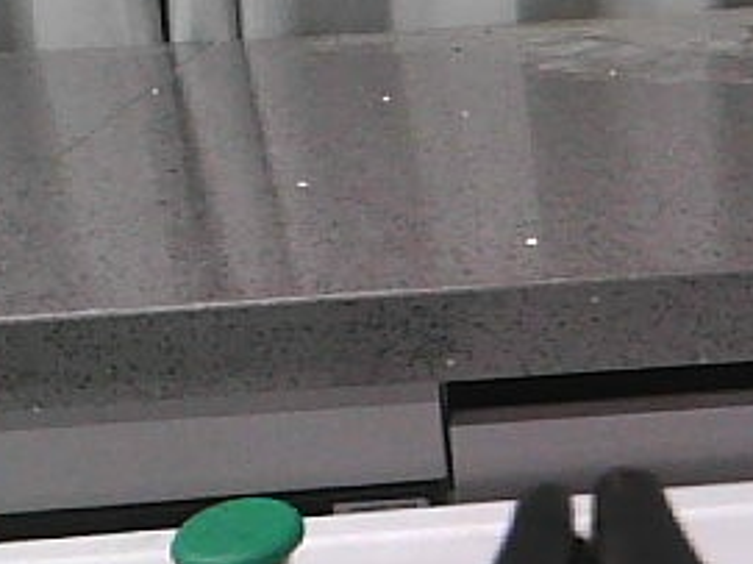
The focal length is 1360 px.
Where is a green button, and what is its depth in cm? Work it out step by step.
Location: (240, 540)
Edge pixels: (170, 553), (301, 527)
Apparent size = sqrt((301 - 170)^2 + (553 - 527)^2) = 134 px
True size ≈ 3.7 cm
Distance from the camera = focal length * true size / apparent size = 1360 * 3.7 / 134 = 37.6 cm
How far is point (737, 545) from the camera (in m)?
0.522
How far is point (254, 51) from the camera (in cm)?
105.3
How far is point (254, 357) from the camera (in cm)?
53.2
